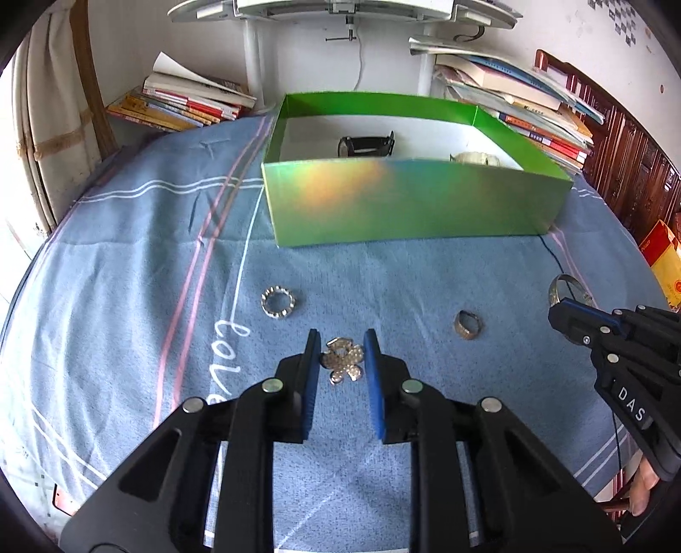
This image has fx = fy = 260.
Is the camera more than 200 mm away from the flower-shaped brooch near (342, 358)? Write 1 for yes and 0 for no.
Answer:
0
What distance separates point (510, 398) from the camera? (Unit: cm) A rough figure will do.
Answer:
around 12 cm
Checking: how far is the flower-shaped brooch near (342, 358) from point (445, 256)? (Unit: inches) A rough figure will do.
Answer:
around 5 in
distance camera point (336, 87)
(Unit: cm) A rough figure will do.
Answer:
around 49 cm
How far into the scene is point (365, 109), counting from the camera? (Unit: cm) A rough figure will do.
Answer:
around 29 cm
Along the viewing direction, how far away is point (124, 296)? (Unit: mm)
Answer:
around 167 mm
